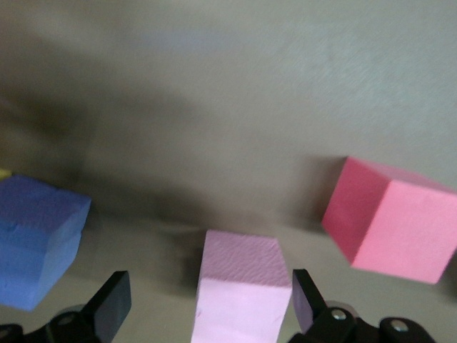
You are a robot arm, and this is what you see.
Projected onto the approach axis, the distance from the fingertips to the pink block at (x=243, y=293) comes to 0.5 centimetres.
